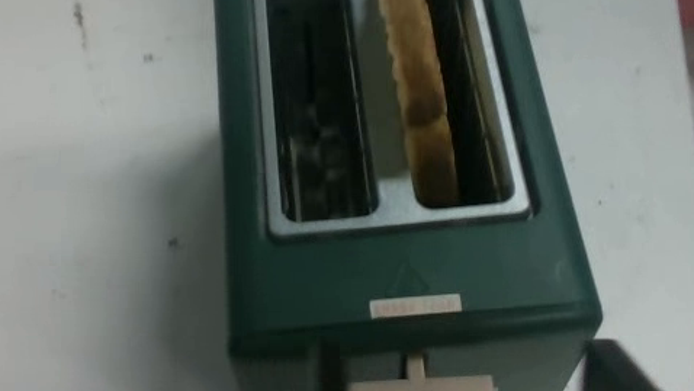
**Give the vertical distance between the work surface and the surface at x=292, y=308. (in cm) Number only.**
16.4

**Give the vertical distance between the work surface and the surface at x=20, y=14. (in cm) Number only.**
0.0

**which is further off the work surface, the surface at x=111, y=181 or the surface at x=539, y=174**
surface at x=539, y=174

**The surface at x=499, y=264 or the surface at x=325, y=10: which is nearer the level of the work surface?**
surface at x=325, y=10

